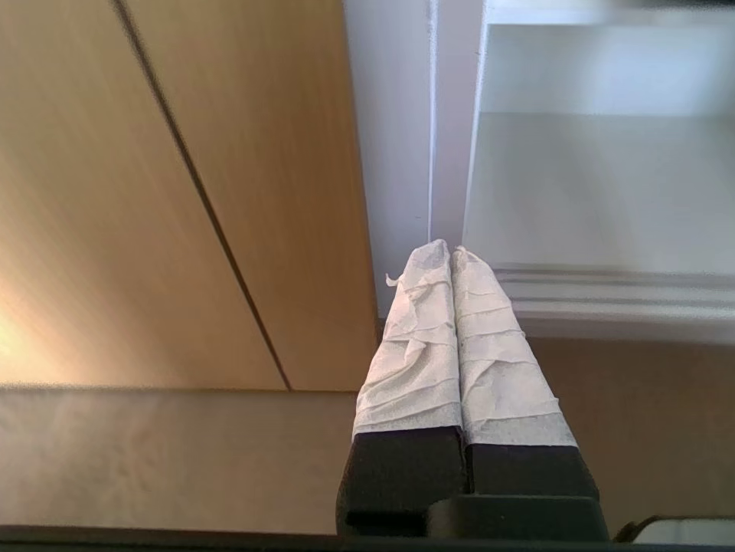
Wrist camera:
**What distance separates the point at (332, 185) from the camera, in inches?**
approx. 19.4 in

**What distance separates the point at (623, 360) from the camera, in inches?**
approx. 32.8 in

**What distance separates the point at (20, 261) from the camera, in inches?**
approx. 24.2 in

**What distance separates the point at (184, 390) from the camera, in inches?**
approx. 33.9 in

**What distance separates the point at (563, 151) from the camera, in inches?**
approx. 42.2 in

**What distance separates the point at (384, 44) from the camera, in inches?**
approx. 19.7 in

